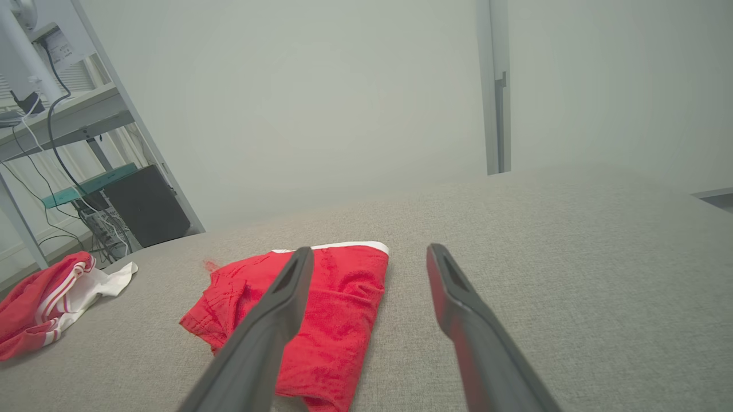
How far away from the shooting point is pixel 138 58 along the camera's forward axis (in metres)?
0.733

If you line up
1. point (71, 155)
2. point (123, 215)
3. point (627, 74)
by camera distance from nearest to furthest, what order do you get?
point (627, 74), point (123, 215), point (71, 155)

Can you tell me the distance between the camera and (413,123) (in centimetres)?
74.4

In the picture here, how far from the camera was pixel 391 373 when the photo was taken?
0.215 m

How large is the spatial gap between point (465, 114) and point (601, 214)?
49.7 cm

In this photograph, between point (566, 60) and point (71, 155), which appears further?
point (71, 155)

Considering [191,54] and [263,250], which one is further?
[191,54]

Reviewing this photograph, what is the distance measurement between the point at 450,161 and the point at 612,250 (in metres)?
0.564

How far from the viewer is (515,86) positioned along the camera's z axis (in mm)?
677

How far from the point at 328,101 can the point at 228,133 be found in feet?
1.023

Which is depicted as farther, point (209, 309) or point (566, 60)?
point (566, 60)

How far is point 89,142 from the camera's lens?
152.5cm

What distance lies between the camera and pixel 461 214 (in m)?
0.380

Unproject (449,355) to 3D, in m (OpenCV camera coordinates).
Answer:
(0.063, 0.096, 0.214)

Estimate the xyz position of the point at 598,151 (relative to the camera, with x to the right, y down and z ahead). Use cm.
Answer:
(61.0, -20.6, 72.8)

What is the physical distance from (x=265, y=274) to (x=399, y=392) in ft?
0.504

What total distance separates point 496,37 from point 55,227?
304.6 cm

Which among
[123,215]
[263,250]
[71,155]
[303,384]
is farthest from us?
[71,155]

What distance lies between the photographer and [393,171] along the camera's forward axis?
0.814 m

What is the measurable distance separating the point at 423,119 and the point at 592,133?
0.434 metres

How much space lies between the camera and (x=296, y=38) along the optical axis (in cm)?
67.7

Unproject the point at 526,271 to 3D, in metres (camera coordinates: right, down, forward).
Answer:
(0.150, 0.039, 0.263)

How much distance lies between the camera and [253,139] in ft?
2.665
